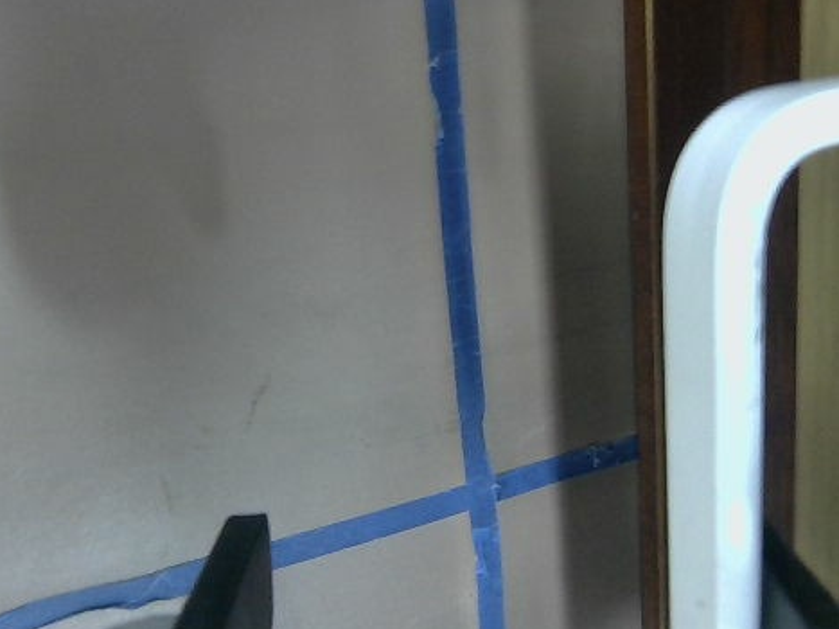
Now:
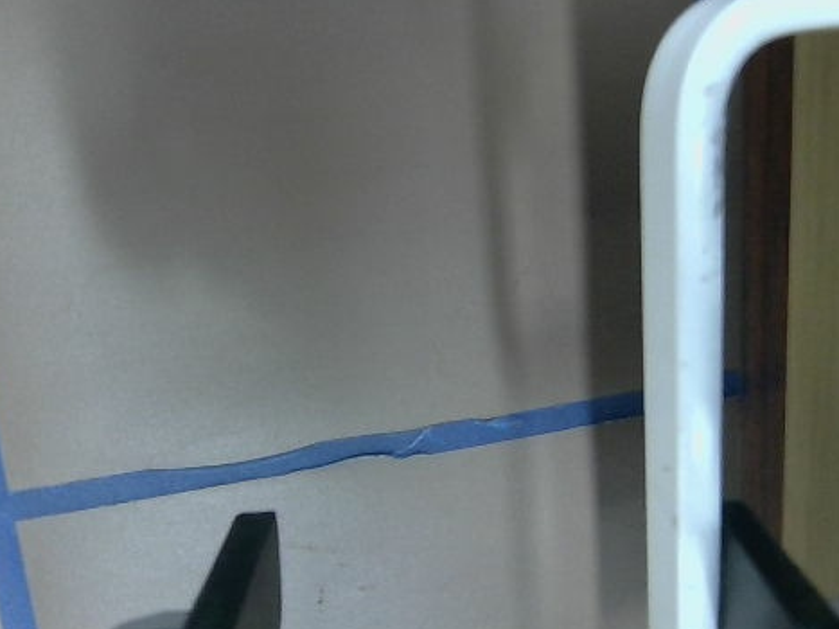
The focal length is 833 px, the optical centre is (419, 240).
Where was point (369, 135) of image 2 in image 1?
[60, 255]
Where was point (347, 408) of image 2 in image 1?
[63, 560]
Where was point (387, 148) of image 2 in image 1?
[84, 268]
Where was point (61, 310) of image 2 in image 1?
out of view
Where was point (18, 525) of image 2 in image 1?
out of view
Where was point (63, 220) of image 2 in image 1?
out of view
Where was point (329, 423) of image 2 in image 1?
[42, 579]
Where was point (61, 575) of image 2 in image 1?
out of view
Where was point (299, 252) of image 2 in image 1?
out of view
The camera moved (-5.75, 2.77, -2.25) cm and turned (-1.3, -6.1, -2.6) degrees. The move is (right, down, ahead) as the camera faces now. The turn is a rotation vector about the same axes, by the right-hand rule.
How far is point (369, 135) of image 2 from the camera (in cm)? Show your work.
Same point in image 1: (60, 255)
Lens distortion: small
With the camera's turn undone = (60, 255) rotated by (1.3, 6.1, 2.6) degrees = (161, 222)
Disparity in x = 161 − 369 = -208 px
Pixels from centre = 161 − 419 = -258 px
Depth = (focal length × move right − pixels from centre × move ahead) ÷ disparity = (833 × (-5.75) − (-258) × (-2.25)) ÷ (-208) = (-4789.75 − 580.5) ÷ (-208) = -5370.25 ÷ (-208) = 25.8 cm
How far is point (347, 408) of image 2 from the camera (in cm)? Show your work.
Same point in image 1: (63, 560)
Lens distortion: small
With the camera's turn undone = (63, 560) rotated by (1.3, 6.1, 2.6) degrees = (153, 513)
Disparity in x = 153 − 347 = -194 px
Pixels from centre = 153 − 419 = -266 px
Depth = (focal length × move right − pixels from centre × move ahead) ÷ disparity = (833 × (-5.75) − (-266) × (-2.25)) ÷ (-194) = (-4789.75 − 598.5) ÷ (-194) = -5388.25 ÷ (-194) = 27.8 cm
